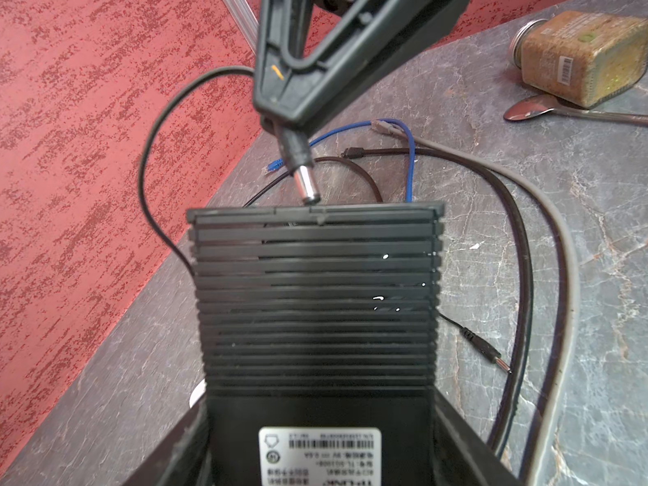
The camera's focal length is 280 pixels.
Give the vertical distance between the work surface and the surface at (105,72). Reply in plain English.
It's 0.252 m up.
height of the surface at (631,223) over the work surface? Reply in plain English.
It's 0.000 m up.
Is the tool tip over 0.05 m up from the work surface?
yep
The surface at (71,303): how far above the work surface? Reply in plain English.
Its height is 0.066 m.
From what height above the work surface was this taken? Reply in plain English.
It's 0.214 m up.
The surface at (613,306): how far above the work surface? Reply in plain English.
It's 0.000 m up.
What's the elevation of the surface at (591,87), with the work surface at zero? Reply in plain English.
It's 0.023 m up.
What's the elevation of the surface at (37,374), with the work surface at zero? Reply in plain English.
Its height is 0.038 m.
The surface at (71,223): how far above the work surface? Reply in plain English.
It's 0.141 m up.
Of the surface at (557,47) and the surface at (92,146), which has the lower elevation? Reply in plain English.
The surface at (557,47) is lower.
